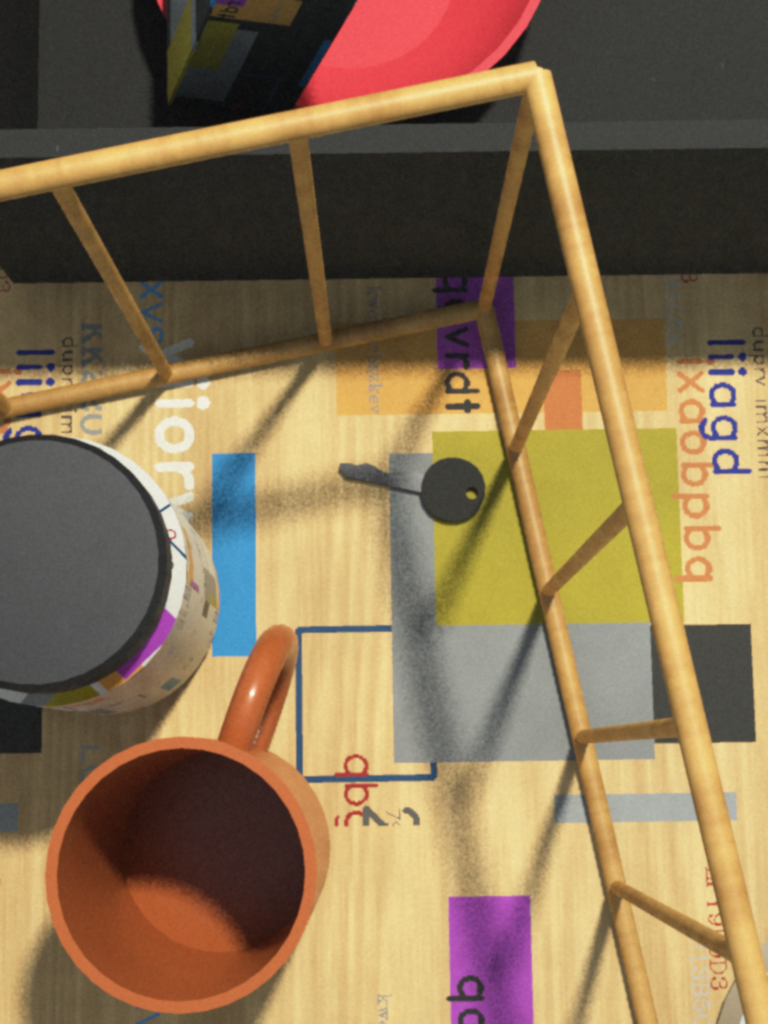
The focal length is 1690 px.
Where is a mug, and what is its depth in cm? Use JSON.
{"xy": [193, 855], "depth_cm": 54.0}
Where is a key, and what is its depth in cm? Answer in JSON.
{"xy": [432, 485], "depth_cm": 55.8}
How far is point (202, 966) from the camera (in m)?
0.498
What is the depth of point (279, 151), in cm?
45.2
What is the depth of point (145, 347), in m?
0.516
